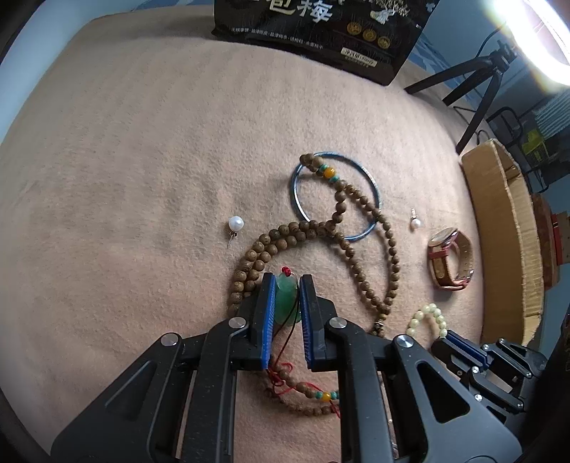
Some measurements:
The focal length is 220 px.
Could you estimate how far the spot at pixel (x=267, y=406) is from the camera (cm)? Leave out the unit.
10.2
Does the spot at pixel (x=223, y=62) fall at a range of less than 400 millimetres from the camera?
Yes
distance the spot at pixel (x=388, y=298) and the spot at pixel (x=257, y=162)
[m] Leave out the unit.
0.133
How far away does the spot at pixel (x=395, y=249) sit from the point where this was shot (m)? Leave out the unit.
0.148
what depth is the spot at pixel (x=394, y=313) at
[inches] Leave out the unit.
5.5
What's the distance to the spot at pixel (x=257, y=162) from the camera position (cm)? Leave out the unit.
14.6
